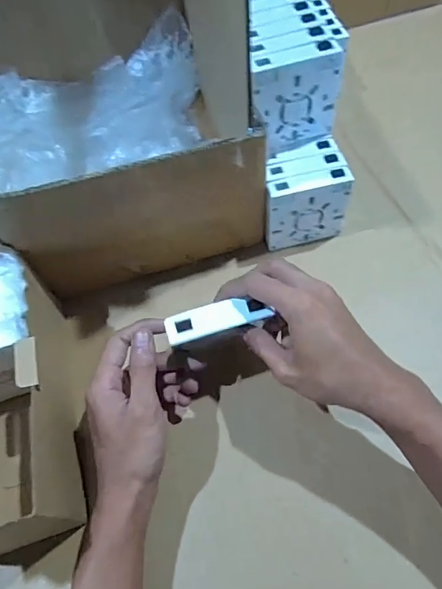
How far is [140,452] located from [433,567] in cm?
24.0

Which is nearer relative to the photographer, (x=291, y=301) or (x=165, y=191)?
(x=291, y=301)

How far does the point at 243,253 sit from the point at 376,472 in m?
0.26

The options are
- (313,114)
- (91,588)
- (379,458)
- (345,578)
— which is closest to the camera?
(91,588)

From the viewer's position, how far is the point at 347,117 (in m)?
0.59

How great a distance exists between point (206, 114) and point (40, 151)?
230mm

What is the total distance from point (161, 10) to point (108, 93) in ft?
0.40

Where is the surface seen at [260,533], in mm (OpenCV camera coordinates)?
(33, 193, 343)

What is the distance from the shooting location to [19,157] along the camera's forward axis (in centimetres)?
47.3

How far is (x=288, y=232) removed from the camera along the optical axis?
0.46m

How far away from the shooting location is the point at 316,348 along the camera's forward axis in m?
0.30

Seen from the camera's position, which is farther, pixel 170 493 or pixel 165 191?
pixel 170 493

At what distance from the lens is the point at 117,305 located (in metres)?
0.47

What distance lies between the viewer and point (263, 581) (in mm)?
329

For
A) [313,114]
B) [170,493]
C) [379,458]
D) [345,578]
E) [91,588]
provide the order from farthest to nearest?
[170,493]
[313,114]
[379,458]
[345,578]
[91,588]

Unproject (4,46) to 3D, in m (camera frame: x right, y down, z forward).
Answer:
(-0.251, -0.291, 0.538)

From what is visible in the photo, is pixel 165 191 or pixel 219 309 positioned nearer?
pixel 219 309

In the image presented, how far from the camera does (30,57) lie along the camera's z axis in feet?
1.82

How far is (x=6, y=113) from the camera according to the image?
1.765ft

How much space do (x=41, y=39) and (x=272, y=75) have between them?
0.33 m

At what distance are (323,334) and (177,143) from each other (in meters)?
0.31

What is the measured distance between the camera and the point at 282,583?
1.072 ft

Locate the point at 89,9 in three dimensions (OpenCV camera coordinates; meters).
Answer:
(-0.153, -0.339, 0.536)
